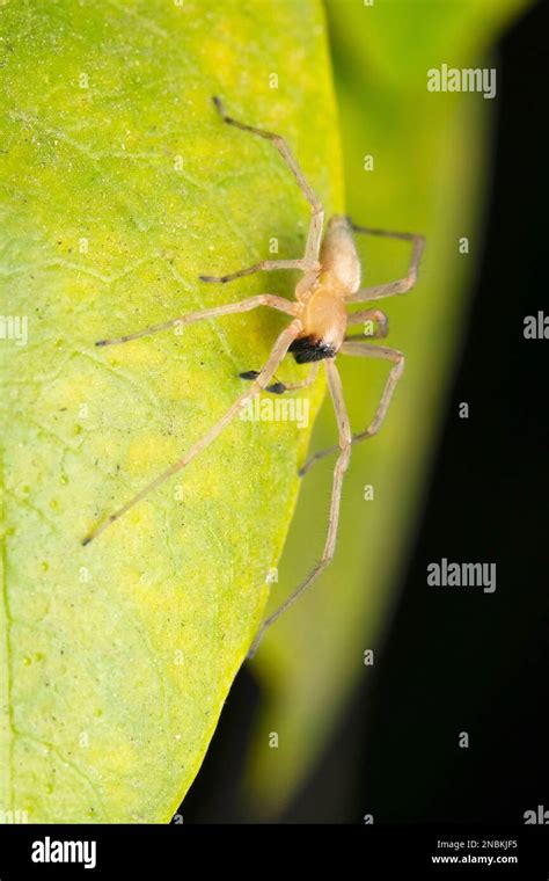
Range to the spider at x=305, y=339 (inches)?
Answer:
3.2
please estimate depth for pixel x=540, y=30
Use inches.
Answer:
3.5
What depth would a depth sensor at the camera report for pixel x=467, y=210 (inches)?
Answer:
3.4
Tell me the distance from the camera to pixel x=409, y=634. Use inches.
Answer:
3.6
Depth reading at pixel x=456, y=99 (inches)?
Answer:
3.3
